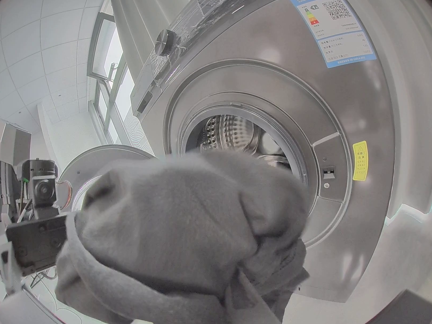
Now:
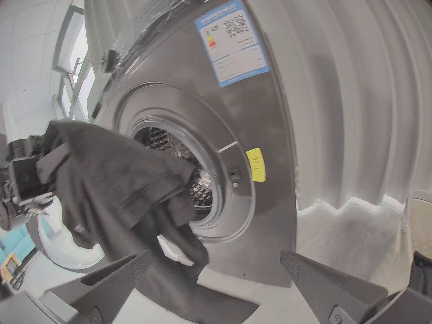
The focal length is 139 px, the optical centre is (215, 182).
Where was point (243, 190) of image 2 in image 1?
[335, 191]
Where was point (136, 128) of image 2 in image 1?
[200, 116]
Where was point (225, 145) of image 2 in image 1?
[323, 137]
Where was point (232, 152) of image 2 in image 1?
[332, 145]
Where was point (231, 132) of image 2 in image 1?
[335, 121]
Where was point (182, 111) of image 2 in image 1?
[271, 94]
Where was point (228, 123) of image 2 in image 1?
[333, 111]
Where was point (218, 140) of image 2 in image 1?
[315, 130]
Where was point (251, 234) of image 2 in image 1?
[327, 244]
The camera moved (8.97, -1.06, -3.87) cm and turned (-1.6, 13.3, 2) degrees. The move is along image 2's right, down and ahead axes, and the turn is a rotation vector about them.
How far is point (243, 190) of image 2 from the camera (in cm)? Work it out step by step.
In image 1: (335, 191)
Lens distortion: too large to triangulate
Estimated depth ≈ 24.7 cm
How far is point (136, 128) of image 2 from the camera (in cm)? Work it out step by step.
In image 1: (200, 116)
Lens distortion: too large to triangulate
Estimated depth ≈ 28.9 cm
